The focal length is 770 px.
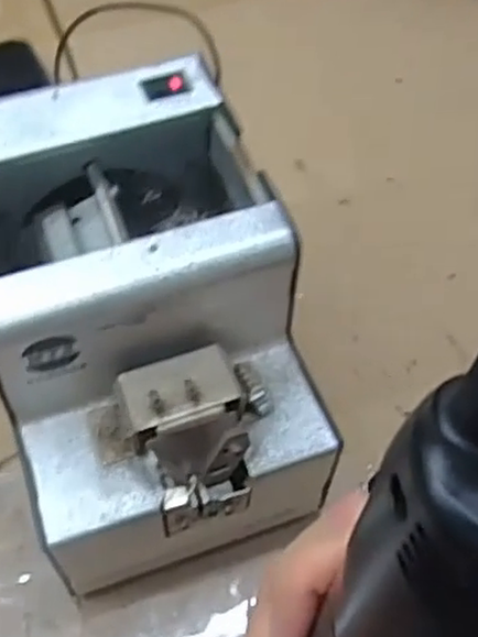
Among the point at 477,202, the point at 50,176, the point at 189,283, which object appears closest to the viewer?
the point at 189,283

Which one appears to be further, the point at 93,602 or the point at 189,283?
the point at 93,602

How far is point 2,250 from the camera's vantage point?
1.115 ft

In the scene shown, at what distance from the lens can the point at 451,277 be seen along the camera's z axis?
18.37 inches

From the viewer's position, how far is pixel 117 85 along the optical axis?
1.110 feet

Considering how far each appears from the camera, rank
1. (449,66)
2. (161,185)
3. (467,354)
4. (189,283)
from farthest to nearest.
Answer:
(449,66), (467,354), (161,185), (189,283)

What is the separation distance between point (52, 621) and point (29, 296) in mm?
163

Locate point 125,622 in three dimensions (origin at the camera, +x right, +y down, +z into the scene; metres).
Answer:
(-0.052, 0.137, 0.353)

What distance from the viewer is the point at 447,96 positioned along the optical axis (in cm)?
55.0

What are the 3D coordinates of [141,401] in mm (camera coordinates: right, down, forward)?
(-38, 32, 301)

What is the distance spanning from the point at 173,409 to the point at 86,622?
0.123 meters

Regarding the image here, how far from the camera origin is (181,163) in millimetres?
352

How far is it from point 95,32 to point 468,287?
0.333 meters

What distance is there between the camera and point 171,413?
0.977 feet

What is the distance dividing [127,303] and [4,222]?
87 millimetres

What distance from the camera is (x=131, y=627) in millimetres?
351

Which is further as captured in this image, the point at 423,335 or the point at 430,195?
the point at 430,195

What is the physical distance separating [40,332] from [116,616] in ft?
0.497

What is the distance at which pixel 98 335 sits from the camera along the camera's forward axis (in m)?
0.291

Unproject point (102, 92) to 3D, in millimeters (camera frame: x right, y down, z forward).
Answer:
(-60, -99, 335)

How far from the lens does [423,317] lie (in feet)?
1.469

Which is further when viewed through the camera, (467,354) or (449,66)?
(449,66)

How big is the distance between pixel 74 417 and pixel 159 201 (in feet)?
0.375
